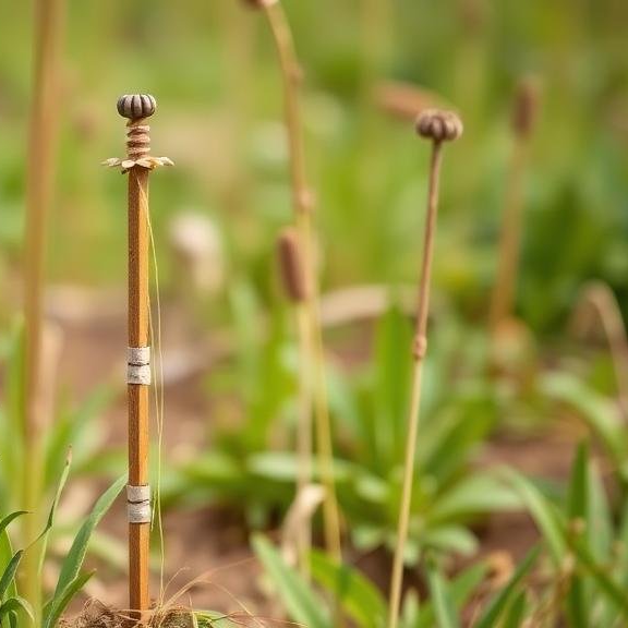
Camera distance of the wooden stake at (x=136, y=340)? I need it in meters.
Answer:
Approximately 0.619 meters.
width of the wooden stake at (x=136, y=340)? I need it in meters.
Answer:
Approximately 0.009 meters.
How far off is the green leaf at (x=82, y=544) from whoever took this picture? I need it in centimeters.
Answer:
Approximately 62.7 centimeters.
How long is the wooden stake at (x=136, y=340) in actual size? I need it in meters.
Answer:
Approximately 0.198 meters.
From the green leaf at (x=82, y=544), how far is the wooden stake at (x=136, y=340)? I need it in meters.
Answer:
Approximately 0.082 meters.
